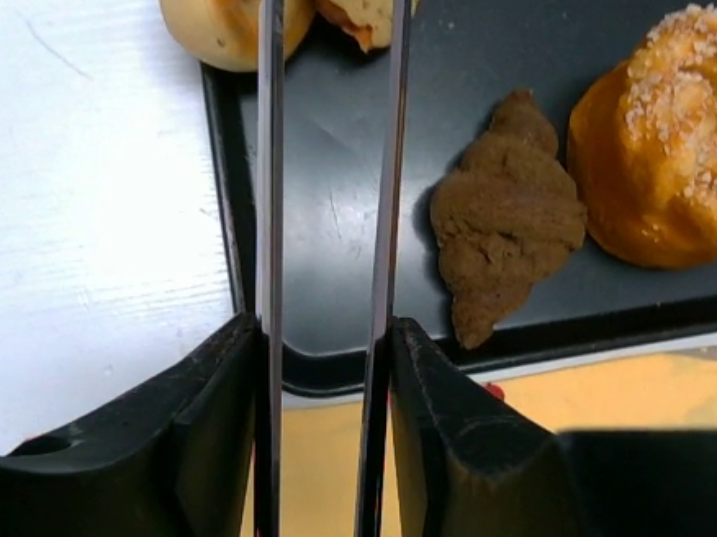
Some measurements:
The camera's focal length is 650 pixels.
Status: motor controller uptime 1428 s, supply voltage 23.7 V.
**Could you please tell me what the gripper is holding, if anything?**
Nothing that can be seen.

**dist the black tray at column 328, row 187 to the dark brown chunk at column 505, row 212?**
9 centimetres

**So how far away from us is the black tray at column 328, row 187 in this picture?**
32 centimetres

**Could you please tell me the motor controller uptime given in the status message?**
The motor controller uptime is 1428 s.

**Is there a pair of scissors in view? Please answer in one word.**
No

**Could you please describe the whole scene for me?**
A dark tray sits on a white and yellow surface, holding a lumpy brown piece that looks like bread or dough, a golden-brown roll with a coarse pale topping, and parts of other bread-like items at the top edge. Two long, thin gripper fingers with dark mounts reach into the view from below.

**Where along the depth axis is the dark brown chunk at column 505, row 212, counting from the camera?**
28 centimetres

